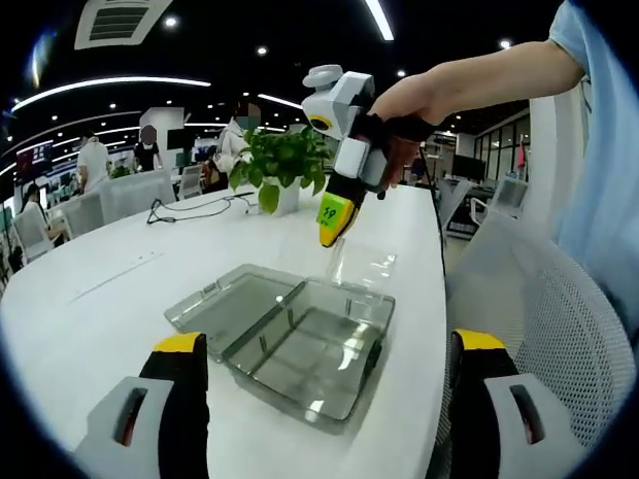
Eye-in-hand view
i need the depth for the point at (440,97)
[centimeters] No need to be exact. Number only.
15
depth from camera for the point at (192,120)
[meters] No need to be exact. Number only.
4.16
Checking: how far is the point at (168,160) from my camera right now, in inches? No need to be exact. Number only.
121
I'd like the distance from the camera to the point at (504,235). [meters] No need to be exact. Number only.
0.24
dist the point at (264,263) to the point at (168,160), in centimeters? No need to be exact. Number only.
405
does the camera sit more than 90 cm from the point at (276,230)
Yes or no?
no
